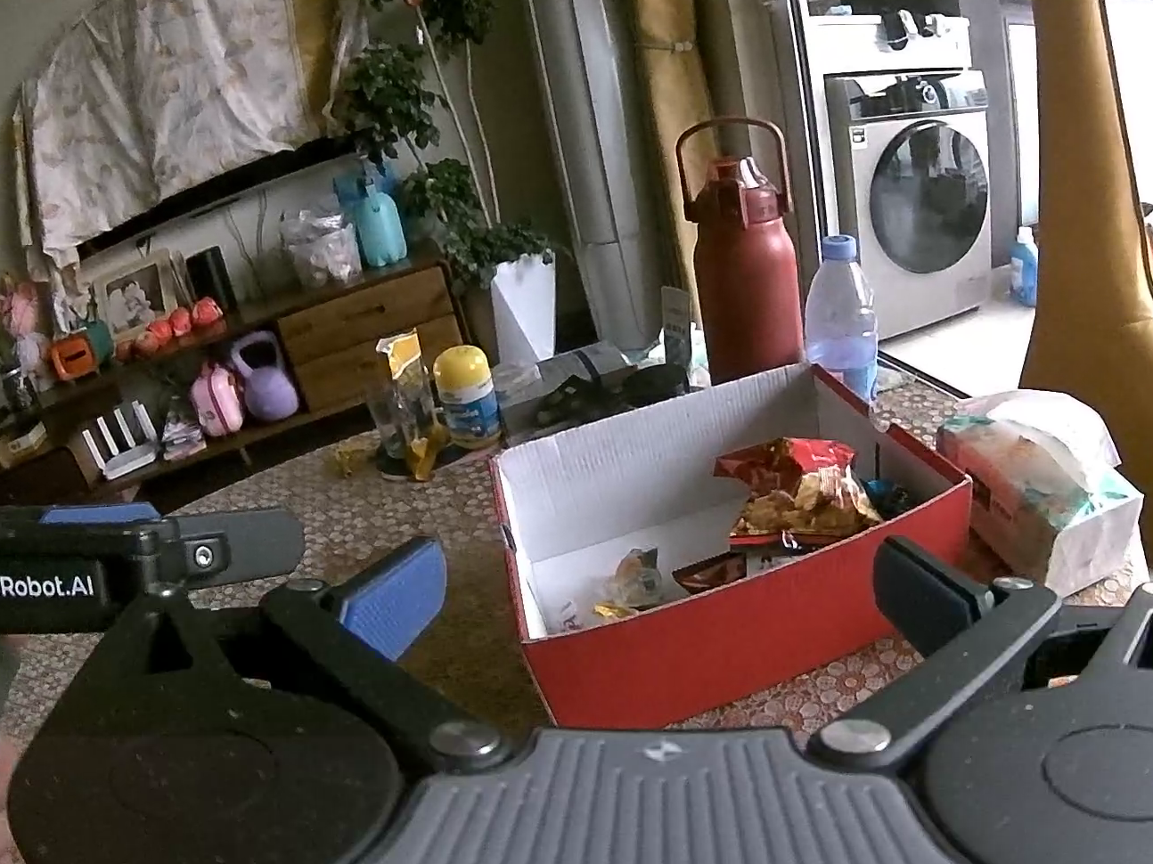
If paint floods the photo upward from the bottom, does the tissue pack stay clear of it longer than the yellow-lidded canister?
no

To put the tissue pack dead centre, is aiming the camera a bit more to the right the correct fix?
yes

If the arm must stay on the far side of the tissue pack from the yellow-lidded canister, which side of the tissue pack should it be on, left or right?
right

